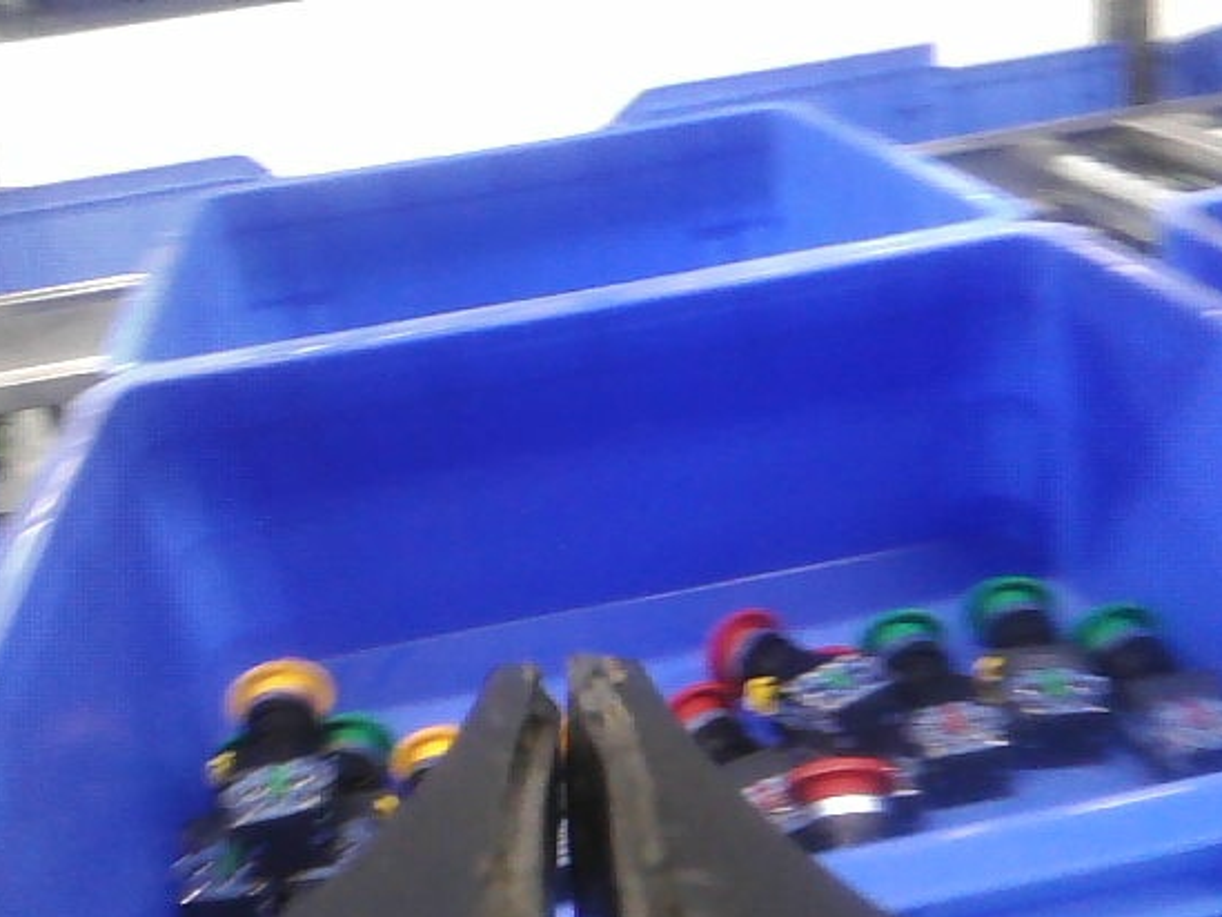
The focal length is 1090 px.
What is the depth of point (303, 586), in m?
0.51
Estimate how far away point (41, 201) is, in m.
1.43
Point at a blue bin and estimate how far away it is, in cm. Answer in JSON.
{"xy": [330, 254], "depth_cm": 77.1}
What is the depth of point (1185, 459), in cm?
41.5
